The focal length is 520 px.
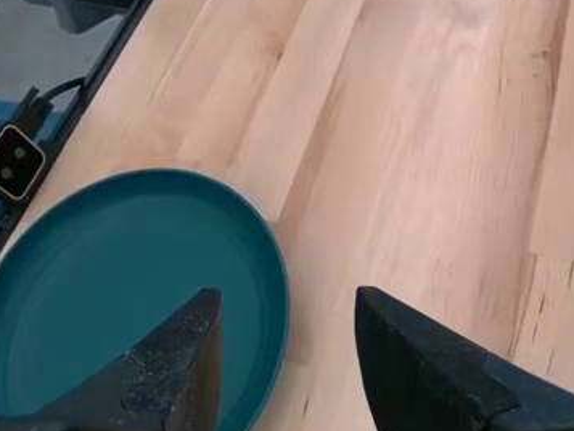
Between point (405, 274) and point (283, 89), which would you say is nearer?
point (405, 274)

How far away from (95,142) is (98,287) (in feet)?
0.422

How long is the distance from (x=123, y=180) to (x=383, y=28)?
0.218 metres

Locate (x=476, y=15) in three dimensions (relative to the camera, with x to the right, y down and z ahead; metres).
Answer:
(0.132, -0.140, 0.373)

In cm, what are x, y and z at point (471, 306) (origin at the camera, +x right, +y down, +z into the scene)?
(9.4, 4.7, 27.4)

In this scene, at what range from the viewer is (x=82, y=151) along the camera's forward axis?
0.390 m

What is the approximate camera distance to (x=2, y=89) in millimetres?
1840

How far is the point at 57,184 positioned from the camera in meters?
0.379

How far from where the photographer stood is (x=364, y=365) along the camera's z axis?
9.9 centimetres

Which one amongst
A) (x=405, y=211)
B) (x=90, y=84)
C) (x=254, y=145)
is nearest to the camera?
(x=405, y=211)

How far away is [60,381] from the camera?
291 millimetres

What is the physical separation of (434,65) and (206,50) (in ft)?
0.582

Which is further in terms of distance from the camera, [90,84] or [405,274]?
[90,84]

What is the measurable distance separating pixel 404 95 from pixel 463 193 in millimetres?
84

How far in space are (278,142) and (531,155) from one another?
154mm

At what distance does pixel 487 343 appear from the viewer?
0.264m

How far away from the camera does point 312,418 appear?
26.1 centimetres

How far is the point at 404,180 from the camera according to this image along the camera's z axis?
319mm

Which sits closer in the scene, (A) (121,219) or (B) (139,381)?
(B) (139,381)

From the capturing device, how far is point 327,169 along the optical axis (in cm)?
33.5

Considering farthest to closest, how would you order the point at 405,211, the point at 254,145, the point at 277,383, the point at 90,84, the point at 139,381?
the point at 90,84
the point at 254,145
the point at 405,211
the point at 277,383
the point at 139,381

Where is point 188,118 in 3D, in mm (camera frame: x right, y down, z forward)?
(-74, -73, 383)

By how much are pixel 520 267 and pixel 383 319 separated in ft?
0.710
